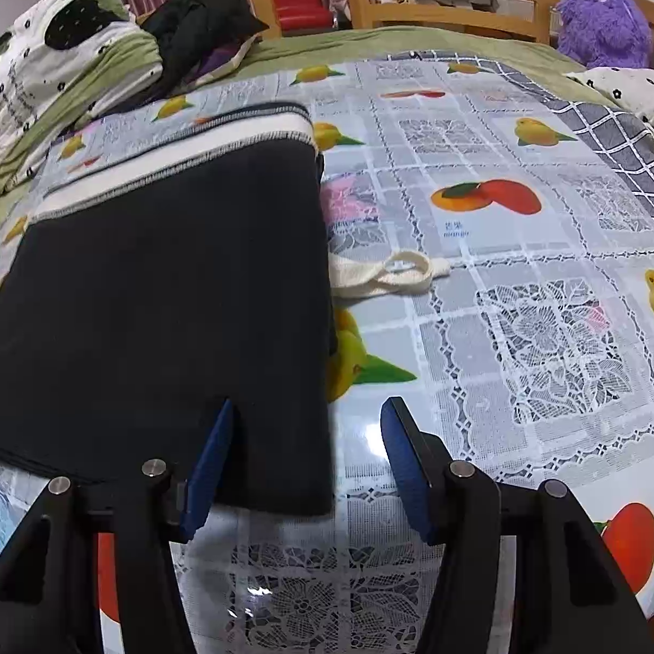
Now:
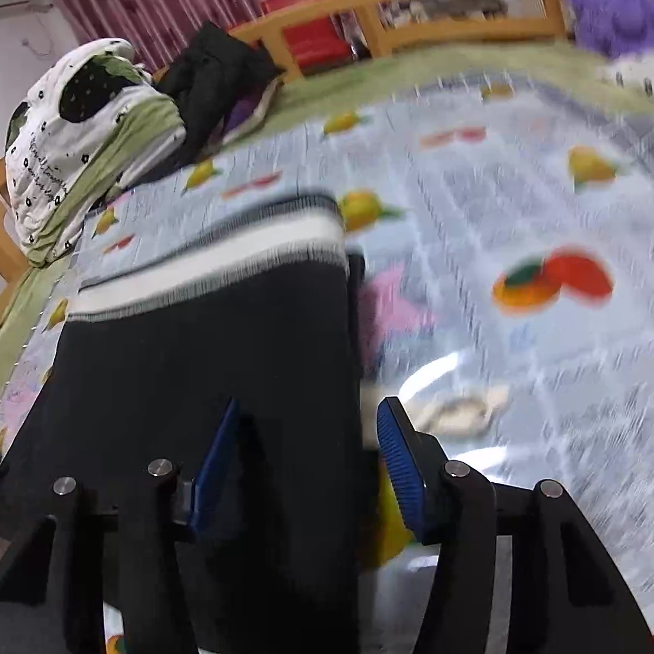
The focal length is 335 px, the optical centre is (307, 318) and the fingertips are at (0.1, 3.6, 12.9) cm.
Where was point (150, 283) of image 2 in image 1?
[123, 174]
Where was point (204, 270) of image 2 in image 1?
[182, 156]
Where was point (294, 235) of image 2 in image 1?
[272, 128]
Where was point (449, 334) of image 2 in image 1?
[390, 224]
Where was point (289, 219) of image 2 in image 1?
[268, 117]
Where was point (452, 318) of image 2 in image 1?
[392, 214]
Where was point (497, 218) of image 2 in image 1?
[443, 154]
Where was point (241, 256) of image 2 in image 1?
[221, 143]
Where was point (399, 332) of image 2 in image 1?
[347, 218]
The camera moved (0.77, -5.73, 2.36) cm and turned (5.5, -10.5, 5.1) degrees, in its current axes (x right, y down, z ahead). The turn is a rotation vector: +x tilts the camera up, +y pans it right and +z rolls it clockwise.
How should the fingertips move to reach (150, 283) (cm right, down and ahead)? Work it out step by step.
Same point in image 1: (123, 174)
Lens distortion: too large to triangulate
Depth by eye ≈ 23.6 cm
Right of the camera ≈ -12.1 cm
Down from the camera ≈ -2.7 cm
From the fingertips = (right, down, depth) − fingertips = (-12.1, -2.7, 23.6) − (0.1, 3.6, 12.9) = (-12.2, -6.3, 10.7) cm
Between the fingers? no
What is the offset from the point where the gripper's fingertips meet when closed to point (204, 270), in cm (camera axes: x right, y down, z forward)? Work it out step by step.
Same point in image 1: (182, 156)
Lens distortion: too large to triangulate
Depth by eye ≈ 19.8 cm
Right of the camera ≈ -6.4 cm
Down from the camera ≈ -2.9 cm
From the fingertips = (right, down, depth) − fingertips = (-6.4, -2.9, 19.8) − (0.1, 3.6, 12.9) = (-6.5, -6.5, 6.9) cm
Between the fingers? no
